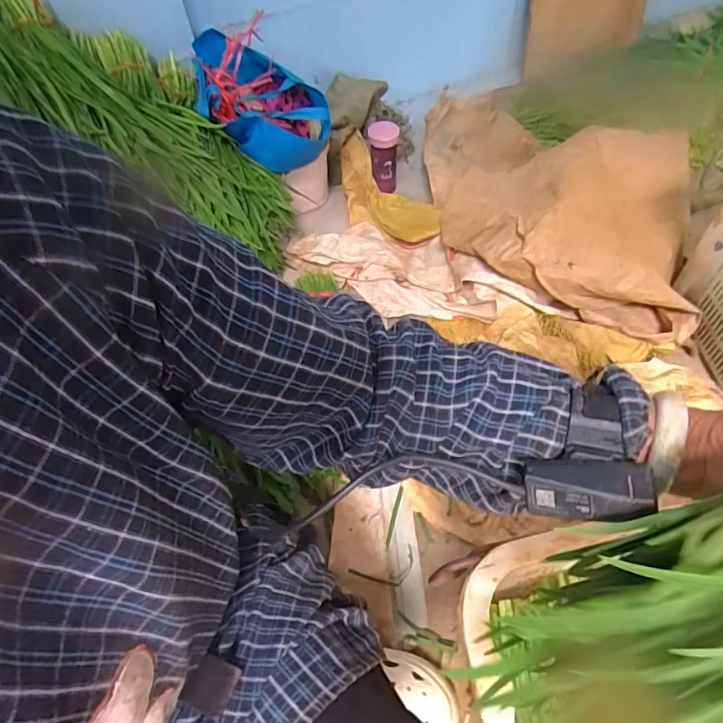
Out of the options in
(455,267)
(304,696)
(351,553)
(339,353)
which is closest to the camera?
(339,353)

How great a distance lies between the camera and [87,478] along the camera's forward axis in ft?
0.603

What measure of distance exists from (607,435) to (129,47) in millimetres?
1125

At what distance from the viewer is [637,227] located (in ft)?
2.852

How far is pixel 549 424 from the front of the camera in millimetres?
306

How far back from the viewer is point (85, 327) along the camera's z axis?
6.87 inches

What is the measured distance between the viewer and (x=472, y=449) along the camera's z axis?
31.7cm

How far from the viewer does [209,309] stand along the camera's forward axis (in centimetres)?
22.1

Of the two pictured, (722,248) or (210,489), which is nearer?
(210,489)

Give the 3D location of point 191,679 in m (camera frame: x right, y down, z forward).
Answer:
(-0.121, 0.226, 0.344)

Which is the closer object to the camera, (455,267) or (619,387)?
(619,387)

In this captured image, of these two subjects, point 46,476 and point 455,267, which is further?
point 455,267

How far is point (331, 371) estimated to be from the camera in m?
0.274

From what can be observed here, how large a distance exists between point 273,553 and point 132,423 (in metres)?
0.262

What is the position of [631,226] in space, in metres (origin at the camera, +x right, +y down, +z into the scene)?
(0.481, -0.241, 0.862)

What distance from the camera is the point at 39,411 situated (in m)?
0.165

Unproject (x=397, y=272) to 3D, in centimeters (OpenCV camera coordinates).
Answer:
(7.4, -18.6, 100.8)

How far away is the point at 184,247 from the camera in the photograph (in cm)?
21.7

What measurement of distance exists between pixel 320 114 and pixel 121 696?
0.962m

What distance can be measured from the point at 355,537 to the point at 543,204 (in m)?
0.680

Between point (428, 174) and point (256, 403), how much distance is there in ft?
3.289

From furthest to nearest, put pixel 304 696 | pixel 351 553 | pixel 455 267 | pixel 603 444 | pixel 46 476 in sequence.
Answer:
pixel 455 267
pixel 351 553
pixel 304 696
pixel 603 444
pixel 46 476

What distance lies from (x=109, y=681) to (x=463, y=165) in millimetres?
1118
